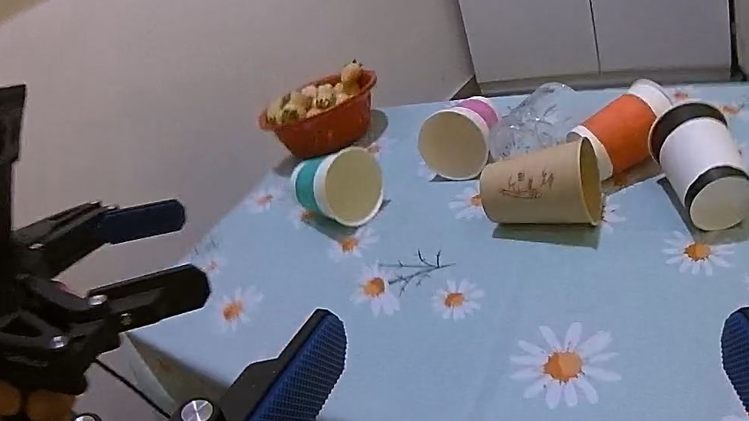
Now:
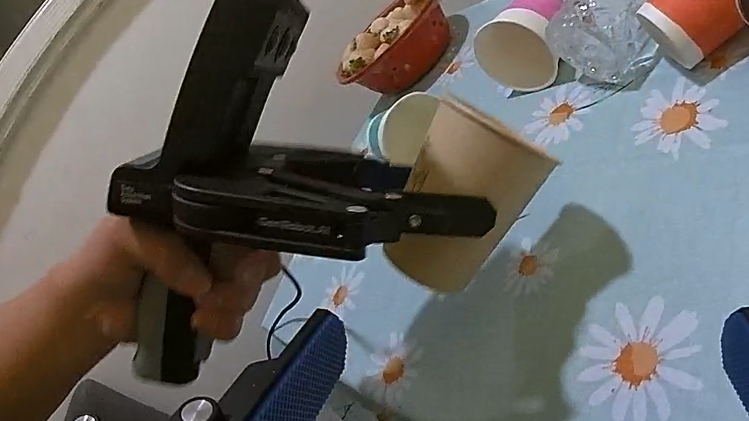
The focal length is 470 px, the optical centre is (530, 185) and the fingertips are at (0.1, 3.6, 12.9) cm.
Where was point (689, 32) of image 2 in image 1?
[608, 151]
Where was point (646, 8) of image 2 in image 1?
[580, 129]
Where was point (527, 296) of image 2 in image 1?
[454, 321]
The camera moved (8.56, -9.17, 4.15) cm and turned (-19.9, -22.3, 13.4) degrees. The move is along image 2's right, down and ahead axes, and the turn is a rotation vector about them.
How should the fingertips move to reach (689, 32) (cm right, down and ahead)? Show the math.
Same point in image 1: (608, 151)
Lens distortion: too large to triangulate
Depth ≈ 27.4 cm
Right of the camera ≈ 10.0 cm
Down from the camera ≈ -9.7 cm
From the fingertips = (right, down, depth) - fingertips = (10.0, -9.7, 27.4) - (0.1, 3.6, 12.9) = (9.9, -13.3, 14.5) cm
Between the fingers? no
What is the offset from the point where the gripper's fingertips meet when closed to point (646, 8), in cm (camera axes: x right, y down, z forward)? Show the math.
Same point in image 1: (580, 129)
Lens distortion: too large to triangulate
Depth ≈ 28.7 cm
Right of the camera ≈ 7.7 cm
Down from the camera ≈ -11.7 cm
From the fingertips = (right, down, depth) - fingertips = (7.7, -11.7, 28.7) - (0.1, 3.6, 12.9) = (7.6, -15.3, 15.8) cm
Between the fingers? no
